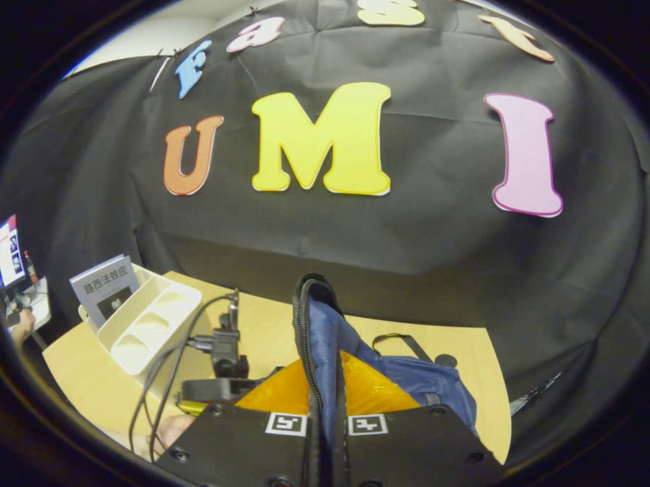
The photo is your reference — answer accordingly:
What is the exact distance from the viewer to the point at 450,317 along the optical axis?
0.50 m

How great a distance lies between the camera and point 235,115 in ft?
1.74

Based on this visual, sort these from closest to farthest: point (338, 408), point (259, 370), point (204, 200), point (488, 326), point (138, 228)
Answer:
1. point (338, 408)
2. point (259, 370)
3. point (488, 326)
4. point (204, 200)
5. point (138, 228)

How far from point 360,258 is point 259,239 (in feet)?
0.90

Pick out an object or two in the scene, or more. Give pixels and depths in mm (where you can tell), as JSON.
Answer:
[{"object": "white bookshelf", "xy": [153, 325], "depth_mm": 289}, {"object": "wooden table", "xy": [272, 329], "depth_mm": 525}, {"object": "screen", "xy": [9, 249]}, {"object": "grey book", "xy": [105, 283]}]

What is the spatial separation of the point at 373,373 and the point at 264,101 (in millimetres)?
667

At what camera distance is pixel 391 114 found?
0.39 metres

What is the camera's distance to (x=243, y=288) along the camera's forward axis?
0.68 m

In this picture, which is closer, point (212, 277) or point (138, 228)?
point (212, 277)

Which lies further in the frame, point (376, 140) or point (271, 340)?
point (271, 340)

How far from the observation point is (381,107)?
1.304 feet

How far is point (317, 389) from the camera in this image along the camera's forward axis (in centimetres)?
8.7

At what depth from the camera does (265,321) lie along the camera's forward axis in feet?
1.81

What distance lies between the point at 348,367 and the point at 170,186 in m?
0.87

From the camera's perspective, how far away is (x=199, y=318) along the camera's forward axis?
0.34m

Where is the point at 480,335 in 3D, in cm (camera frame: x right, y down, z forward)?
(41.3, 27.4, 45.9)

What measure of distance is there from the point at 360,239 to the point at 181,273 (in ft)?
2.40

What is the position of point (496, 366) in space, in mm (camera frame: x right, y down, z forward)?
(397, 320, 342)
